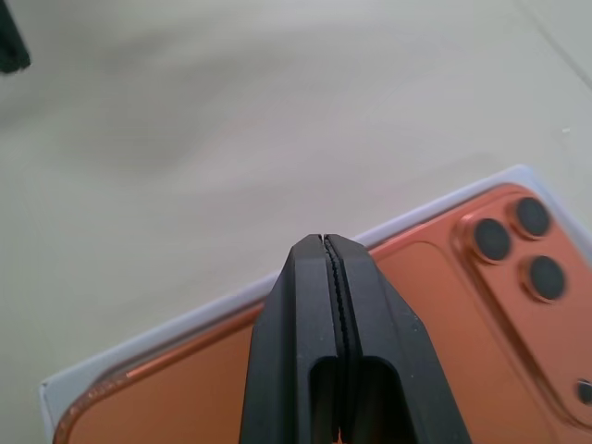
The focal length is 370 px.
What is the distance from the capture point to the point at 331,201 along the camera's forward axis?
5.93 inches

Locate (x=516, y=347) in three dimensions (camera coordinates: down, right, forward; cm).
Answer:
(4.3, 7.7, 12.3)

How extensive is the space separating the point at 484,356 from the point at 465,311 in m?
0.016

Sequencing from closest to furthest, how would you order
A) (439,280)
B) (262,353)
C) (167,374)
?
(262,353) < (167,374) < (439,280)

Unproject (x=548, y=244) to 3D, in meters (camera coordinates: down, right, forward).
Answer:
(0.009, 0.096, 0.135)

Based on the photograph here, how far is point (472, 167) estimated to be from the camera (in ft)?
0.540

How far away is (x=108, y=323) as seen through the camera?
0.393ft

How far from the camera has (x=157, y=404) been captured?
0.088 meters

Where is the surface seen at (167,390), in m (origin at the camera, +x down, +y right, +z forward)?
(0.042, -0.031, 0.090)

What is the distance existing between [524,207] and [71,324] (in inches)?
6.53

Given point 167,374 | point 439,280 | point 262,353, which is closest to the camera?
point 262,353

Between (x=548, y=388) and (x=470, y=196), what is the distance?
3.03 inches

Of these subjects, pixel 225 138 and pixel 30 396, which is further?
pixel 225 138

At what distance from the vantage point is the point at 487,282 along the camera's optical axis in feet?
0.420

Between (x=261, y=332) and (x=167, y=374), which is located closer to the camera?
(x=261, y=332)

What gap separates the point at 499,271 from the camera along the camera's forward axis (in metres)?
0.129

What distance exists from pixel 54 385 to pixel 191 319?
44 millimetres

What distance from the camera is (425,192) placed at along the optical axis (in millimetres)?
156

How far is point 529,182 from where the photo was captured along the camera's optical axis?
0.164m

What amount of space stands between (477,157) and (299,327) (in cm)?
14.4

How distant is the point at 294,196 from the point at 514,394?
10.3cm

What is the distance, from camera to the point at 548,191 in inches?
6.41

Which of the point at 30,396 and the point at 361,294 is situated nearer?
the point at 361,294
